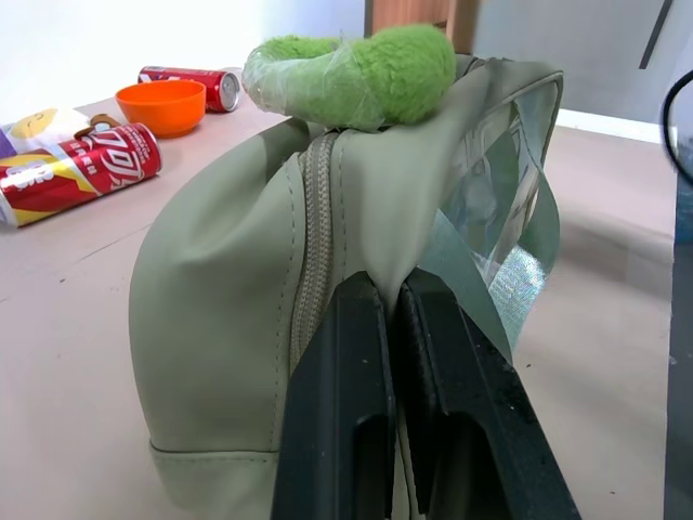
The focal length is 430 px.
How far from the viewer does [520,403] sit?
0.201 ft

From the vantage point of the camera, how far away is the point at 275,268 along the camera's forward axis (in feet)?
0.348

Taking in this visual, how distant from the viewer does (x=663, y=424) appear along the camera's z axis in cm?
21.5

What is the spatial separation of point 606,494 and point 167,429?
18.6cm

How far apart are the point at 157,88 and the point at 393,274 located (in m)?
0.576

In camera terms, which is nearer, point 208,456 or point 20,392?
point 208,456

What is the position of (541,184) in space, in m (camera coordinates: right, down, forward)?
(0.094, -0.036, 0.206)

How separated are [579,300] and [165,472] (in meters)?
0.270

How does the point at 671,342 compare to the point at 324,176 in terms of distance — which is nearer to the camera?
the point at 324,176

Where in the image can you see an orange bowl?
(164, 106)

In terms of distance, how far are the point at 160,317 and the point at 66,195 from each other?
1.065 ft

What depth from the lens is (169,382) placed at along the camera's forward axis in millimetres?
116

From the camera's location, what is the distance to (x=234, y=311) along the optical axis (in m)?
0.110

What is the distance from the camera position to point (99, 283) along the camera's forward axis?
302 millimetres

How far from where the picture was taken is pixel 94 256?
12.96 inches

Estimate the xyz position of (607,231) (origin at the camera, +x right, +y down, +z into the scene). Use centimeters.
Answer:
(22.4, -2.4, 36.6)

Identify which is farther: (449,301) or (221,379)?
(221,379)

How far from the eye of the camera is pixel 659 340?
0.858 feet
